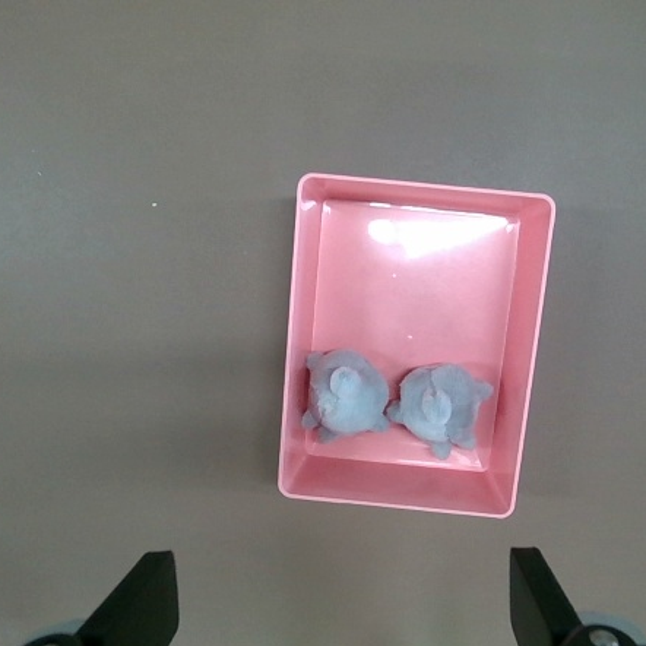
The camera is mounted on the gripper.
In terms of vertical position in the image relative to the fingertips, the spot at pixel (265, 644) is further down.
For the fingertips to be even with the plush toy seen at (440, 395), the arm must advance 0.417 m.
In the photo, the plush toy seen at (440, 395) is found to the right of the gripper.
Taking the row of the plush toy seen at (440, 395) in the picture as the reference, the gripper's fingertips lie below it.
